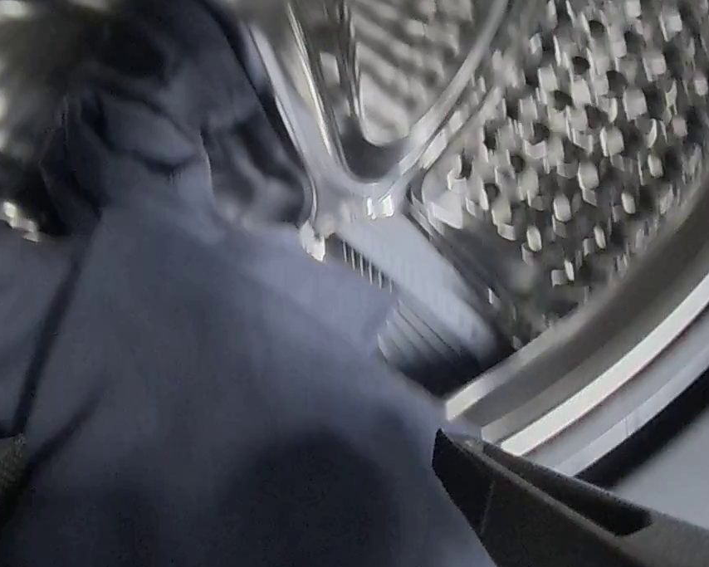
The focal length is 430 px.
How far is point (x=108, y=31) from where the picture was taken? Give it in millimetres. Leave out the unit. 170
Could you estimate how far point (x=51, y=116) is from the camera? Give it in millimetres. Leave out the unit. 184
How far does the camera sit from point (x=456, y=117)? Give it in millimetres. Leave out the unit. 325
